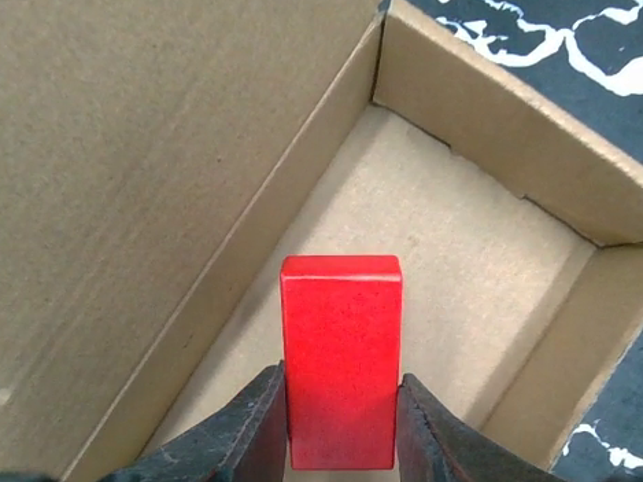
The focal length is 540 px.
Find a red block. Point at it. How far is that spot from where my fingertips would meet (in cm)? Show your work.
Where the fingertips would meet: pixel (341, 386), depth: about 14.9 cm
Red block: pixel (340, 300), depth: about 12.5 cm
Forward = object depth - fingertip depth = 12.5 - 14.9 = -2.4 cm
Right of the fingertips: about 0.0 cm
Down from the fingertips: about -2.3 cm
Straight-line distance = sqrt(forward^2 + right^2 + down^2) = sqrt((-2.4)^2 + 0.0^2 + (-2.3)^2) = 3.3 cm
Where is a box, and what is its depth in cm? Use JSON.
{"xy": [130, 148], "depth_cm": 8.8}
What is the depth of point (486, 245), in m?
0.17
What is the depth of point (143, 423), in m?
0.16
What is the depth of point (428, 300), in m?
0.18
